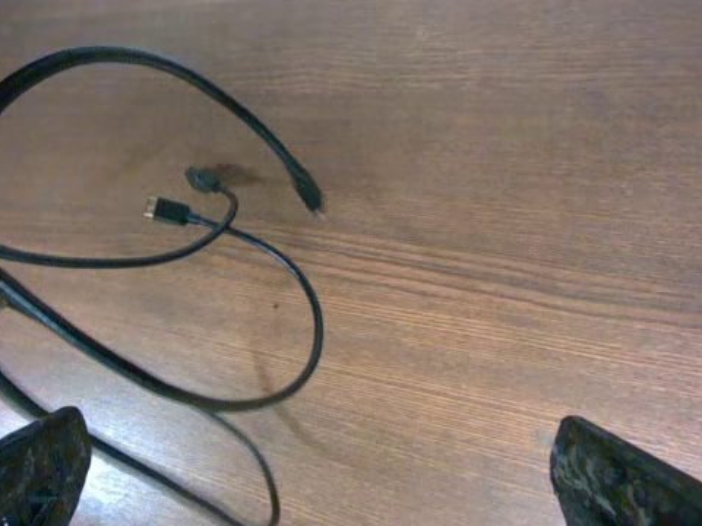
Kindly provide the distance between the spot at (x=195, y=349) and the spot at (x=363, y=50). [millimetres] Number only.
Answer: 303
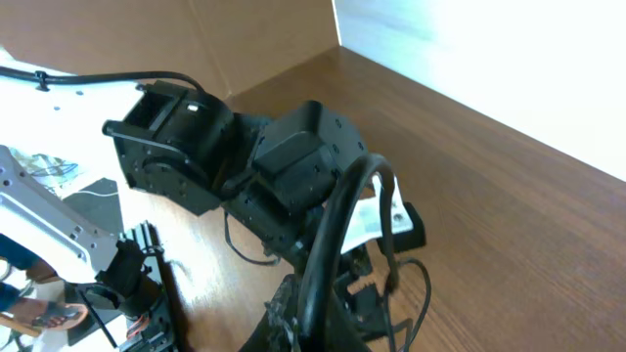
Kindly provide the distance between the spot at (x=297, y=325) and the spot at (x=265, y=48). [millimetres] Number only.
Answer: 1044
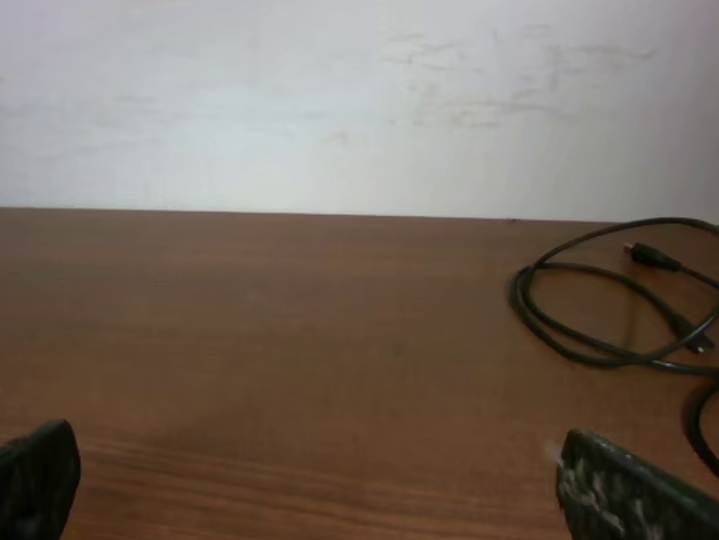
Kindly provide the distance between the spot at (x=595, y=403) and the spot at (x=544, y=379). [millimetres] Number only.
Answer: 36
